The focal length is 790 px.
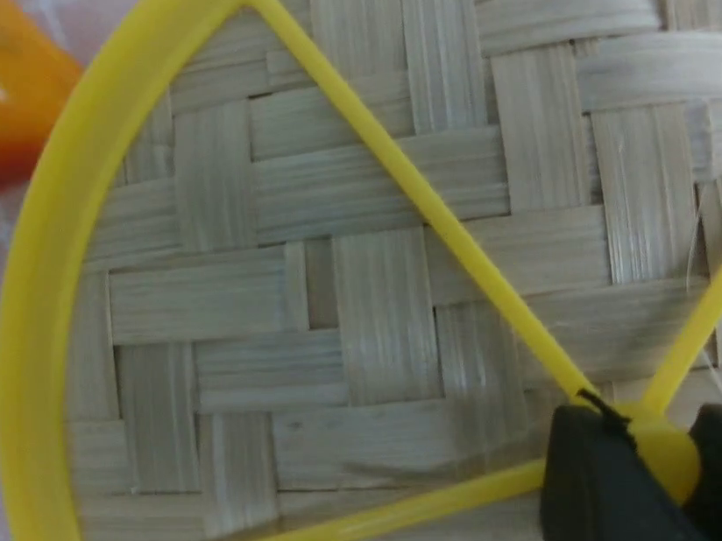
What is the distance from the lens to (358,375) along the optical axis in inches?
5.26

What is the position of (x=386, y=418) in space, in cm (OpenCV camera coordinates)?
(0.4, 2.5, 13.3)

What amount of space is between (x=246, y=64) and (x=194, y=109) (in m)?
0.013

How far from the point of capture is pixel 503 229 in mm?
132

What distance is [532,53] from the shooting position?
0.134 meters

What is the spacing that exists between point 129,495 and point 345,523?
0.131 feet

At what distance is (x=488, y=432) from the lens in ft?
0.428

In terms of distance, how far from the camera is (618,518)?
0.089 meters

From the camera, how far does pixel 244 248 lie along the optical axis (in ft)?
0.455

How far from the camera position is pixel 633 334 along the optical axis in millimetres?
129

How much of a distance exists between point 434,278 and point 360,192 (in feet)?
0.064

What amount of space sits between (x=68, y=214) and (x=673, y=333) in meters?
0.106

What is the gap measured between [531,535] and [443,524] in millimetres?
14

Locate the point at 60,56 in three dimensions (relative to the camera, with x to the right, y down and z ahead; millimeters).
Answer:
(-109, -78, 285)

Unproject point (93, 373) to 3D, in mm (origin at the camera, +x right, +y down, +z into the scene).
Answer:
(-49, 19, 143)

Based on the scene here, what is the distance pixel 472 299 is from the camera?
0.433 feet

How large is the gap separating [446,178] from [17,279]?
0.080m

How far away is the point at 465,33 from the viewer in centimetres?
13.7
